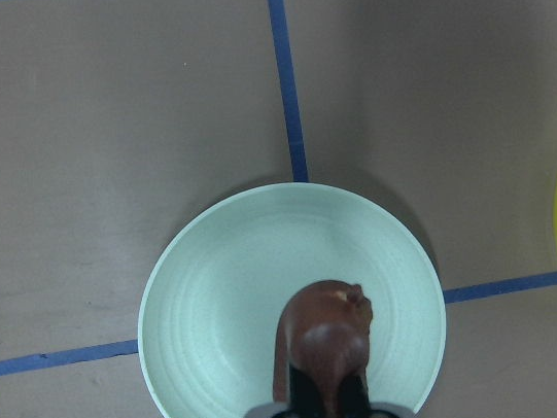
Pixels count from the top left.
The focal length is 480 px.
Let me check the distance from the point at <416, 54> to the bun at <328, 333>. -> 23.2 centimeters.
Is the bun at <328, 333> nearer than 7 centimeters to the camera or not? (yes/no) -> No.
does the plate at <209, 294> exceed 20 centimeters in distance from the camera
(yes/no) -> Yes.
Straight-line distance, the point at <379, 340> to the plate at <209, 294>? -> 12.3 centimeters.
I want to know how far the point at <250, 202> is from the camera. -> 30.0 centimeters.
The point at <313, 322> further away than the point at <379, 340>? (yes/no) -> No.
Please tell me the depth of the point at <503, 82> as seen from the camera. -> 31.6 centimeters.
